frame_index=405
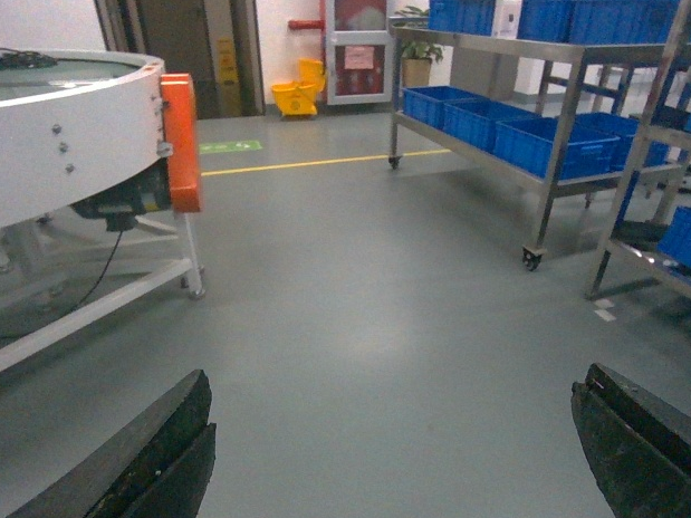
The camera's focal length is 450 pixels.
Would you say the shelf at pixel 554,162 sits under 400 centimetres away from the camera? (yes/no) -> Yes
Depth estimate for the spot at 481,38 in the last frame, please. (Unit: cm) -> The distance from the camera to the spot at 481,38 in the last frame comes out to 201 centimetres.
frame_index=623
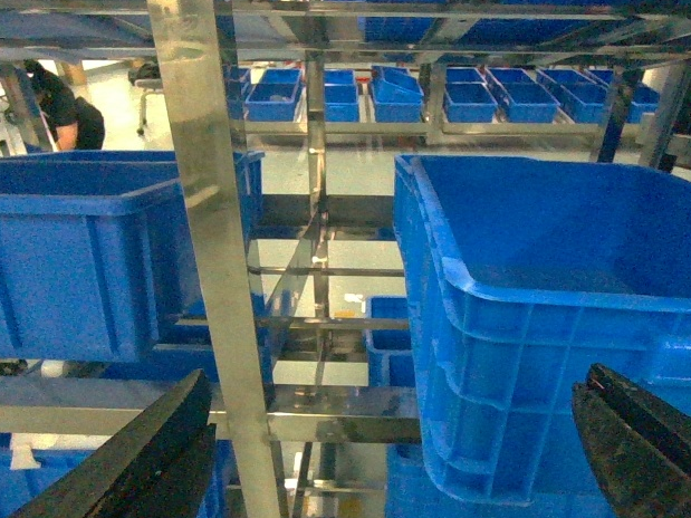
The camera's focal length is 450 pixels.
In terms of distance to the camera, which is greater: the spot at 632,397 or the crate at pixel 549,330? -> Of the spot at 632,397 and the crate at pixel 549,330, the more distant from the viewpoint is the crate at pixel 549,330.
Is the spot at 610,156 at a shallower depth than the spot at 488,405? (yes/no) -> No
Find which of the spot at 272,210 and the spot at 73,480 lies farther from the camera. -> From the camera's viewpoint, the farther of the spot at 272,210 and the spot at 73,480 is the spot at 272,210.
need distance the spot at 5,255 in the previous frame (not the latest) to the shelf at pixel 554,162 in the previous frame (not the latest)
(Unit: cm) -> The 3D distance between the spot at 5,255 in the previous frame (not the latest) and the shelf at pixel 554,162 in the previous frame (not the latest) comes to 221 centimetres.
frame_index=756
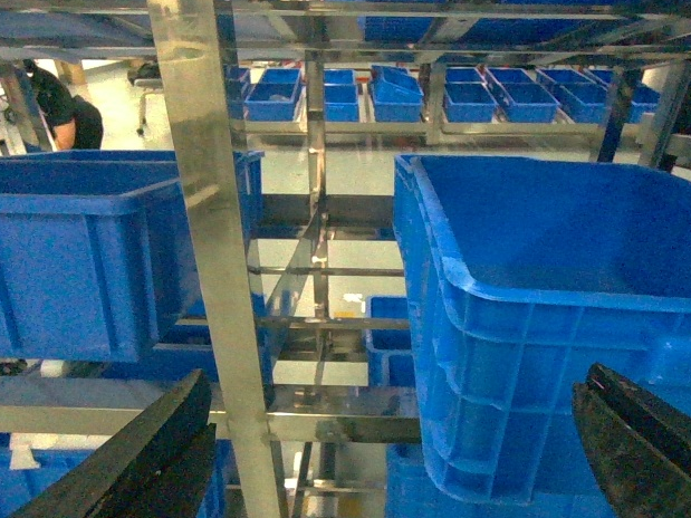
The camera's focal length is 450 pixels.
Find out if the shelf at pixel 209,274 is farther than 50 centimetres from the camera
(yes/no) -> No
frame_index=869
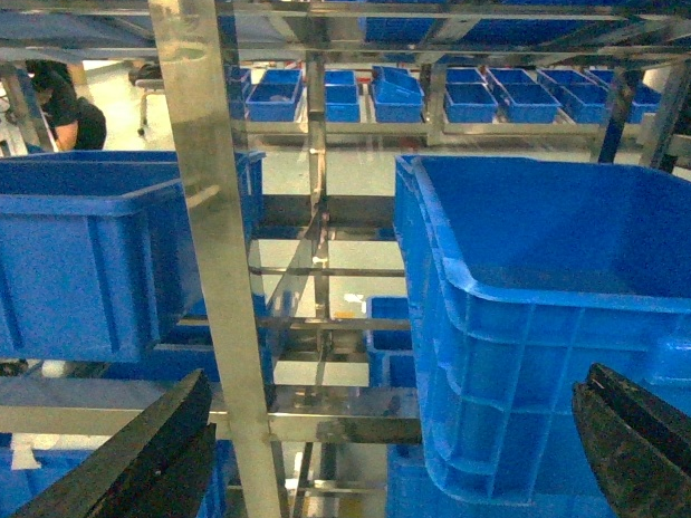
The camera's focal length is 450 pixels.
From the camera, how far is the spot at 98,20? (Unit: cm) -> The distance between the lens and the spot at 98,20 is 59 centimetres.
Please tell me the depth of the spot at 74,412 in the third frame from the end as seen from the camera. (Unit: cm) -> The z-distance from the camera to the spot at 74,412 in the third frame from the end is 42 centimetres.
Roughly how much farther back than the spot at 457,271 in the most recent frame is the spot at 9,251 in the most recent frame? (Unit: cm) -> Depth-wise, the spot at 9,251 in the most recent frame exceeds the spot at 457,271 in the most recent frame by 17 centimetres.
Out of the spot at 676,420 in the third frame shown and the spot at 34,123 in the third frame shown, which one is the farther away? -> Between the spot at 34,123 in the third frame shown and the spot at 676,420 in the third frame shown, the one that lies farther from the camera is the spot at 34,123 in the third frame shown.
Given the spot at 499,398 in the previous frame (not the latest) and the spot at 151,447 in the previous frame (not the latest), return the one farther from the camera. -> Measured from the camera, the farther of the spot at 499,398 in the previous frame (not the latest) and the spot at 151,447 in the previous frame (not the latest) is the spot at 499,398 in the previous frame (not the latest).
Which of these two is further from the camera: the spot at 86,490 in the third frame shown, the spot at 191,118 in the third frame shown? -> For the spot at 86,490 in the third frame shown versus the spot at 191,118 in the third frame shown, the deeper object is the spot at 191,118 in the third frame shown.
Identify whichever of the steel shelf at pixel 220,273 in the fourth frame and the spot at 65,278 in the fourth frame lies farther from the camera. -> Depth comparison of the steel shelf at pixel 220,273 in the fourth frame and the spot at 65,278 in the fourth frame: the farther is the spot at 65,278 in the fourth frame.
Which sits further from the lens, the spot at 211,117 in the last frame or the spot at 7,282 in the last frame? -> Between the spot at 7,282 in the last frame and the spot at 211,117 in the last frame, the more distant from the lens is the spot at 7,282 in the last frame.
